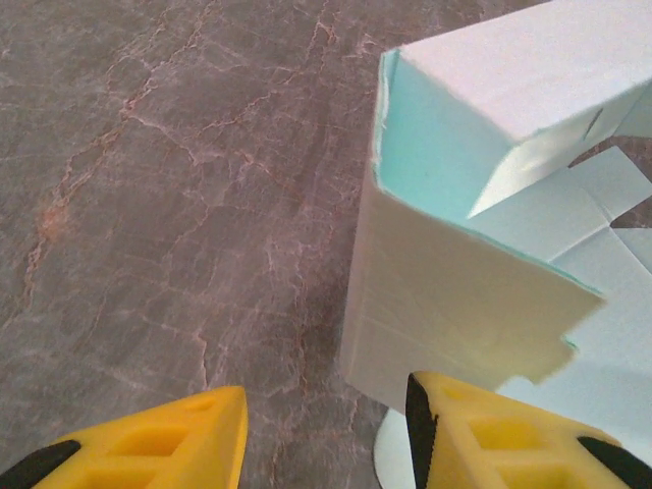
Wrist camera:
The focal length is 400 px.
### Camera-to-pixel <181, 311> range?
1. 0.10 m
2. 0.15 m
2.

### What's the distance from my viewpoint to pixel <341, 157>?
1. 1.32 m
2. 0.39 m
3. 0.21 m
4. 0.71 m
3.

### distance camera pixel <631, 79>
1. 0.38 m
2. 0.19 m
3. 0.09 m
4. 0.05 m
3.

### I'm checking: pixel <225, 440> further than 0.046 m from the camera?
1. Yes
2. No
1.

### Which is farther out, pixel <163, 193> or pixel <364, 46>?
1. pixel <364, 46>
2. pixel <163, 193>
1.

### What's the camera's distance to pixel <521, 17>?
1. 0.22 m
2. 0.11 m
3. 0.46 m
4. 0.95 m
2.

